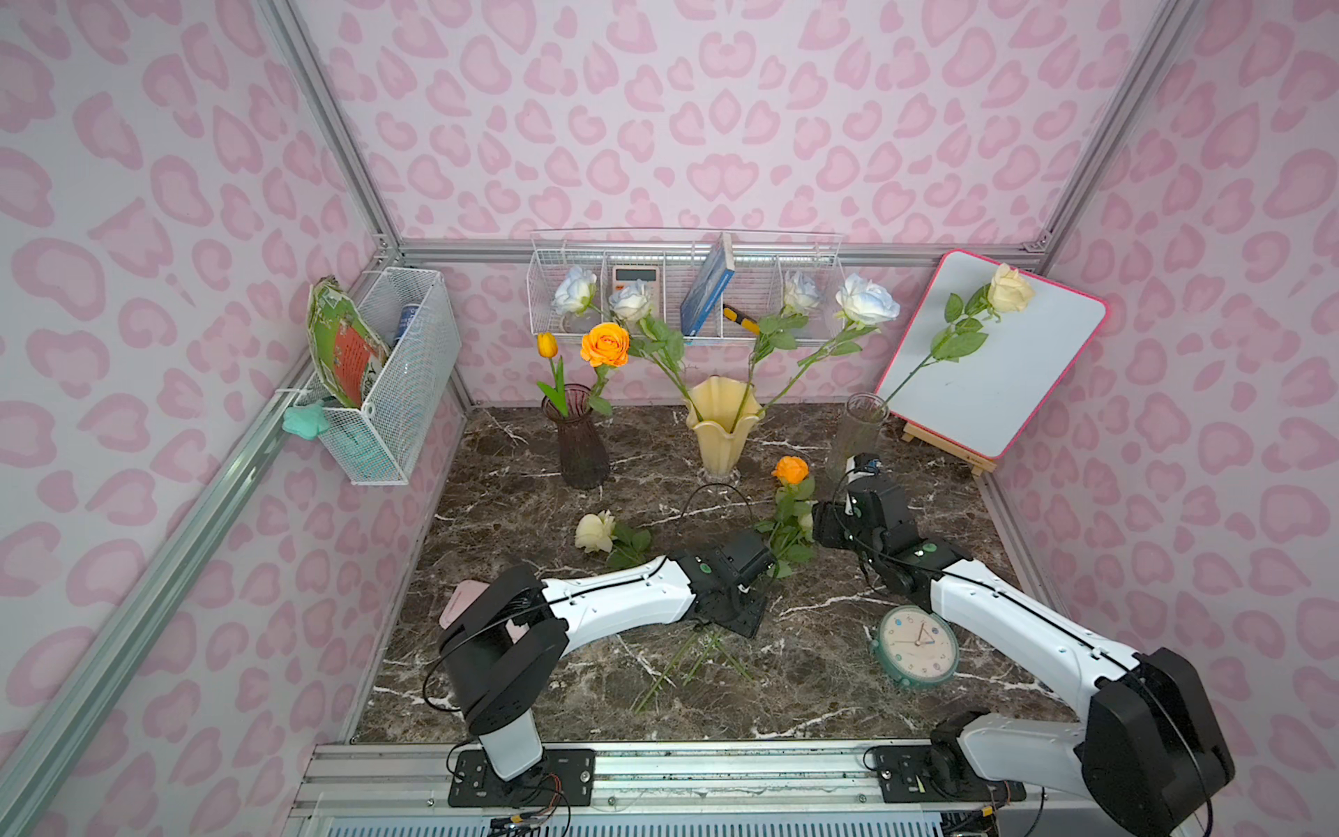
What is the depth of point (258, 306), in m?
0.690
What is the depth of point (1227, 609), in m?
0.683
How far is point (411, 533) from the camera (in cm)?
105.7
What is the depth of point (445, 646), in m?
0.489
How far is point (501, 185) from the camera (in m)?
0.897
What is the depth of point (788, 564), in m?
0.966
